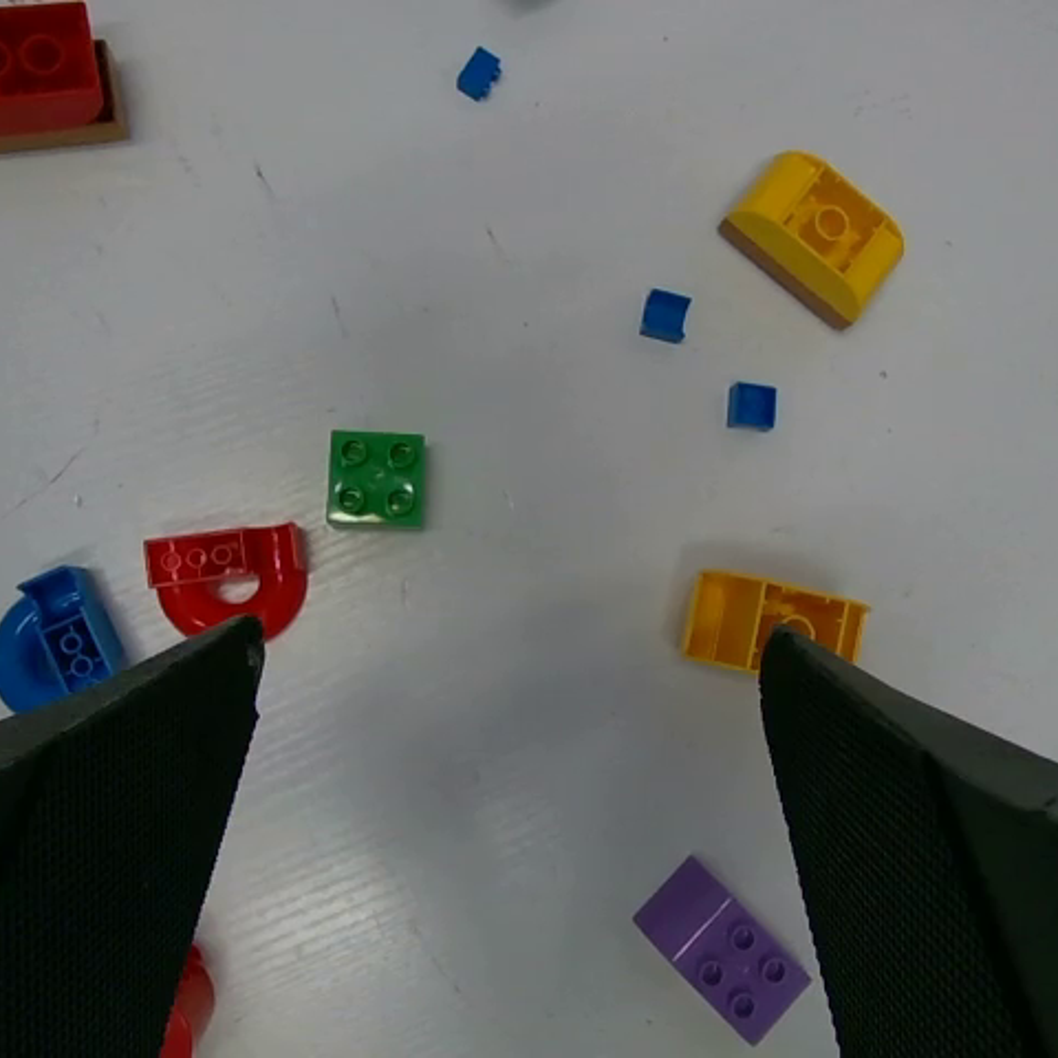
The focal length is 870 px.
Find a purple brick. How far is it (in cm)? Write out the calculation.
Location: (721, 948)
Edges: (659, 888), (783, 1012)
Span in pixels = sqrt((783 - 659)^2 + (1012 - 888)^2) = 175 px
Physical span ≈ 5.9 cm
Distance from the camera = focal length * physical span / span in pixels = 870 * 5.9 / 175 = 29.3 cm
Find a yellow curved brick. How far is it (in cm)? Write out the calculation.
Location: (812, 232)
Edges: (754, 183), (879, 288)
Span in pixels = sqrt((879 - 754)^2 + (288 - 183)^2) = 163 px
Physical span ≈ 6.0 cm
Distance from the camera = focal length * physical span / span in pixels = 870 * 6.0 / 163 = 32.0 cm
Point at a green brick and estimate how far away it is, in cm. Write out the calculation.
Location: (378, 479)
Edges: (330, 478), (425, 482)
Span in pixels = sqrt((425 - 330)^2 + (482 - 478)^2) = 95 px
Physical span ≈ 3.2 cm
Distance from the camera = focal length * physical span / span in pixels = 870 * 3.2 / 95 = 29.3 cm
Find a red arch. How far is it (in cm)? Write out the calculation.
Location: (225, 578)
Edges: (158, 593), (307, 578)
Span in pixels = sqrt((307 - 158)^2 + (593 - 578)^2) = 150 px
Physical span ≈ 4.8 cm
Distance from the camera = focal length * physical span / span in pixels = 870 * 4.8 / 150 = 27.8 cm
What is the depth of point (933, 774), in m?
0.084
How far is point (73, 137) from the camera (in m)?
0.298
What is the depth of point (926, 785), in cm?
8.4
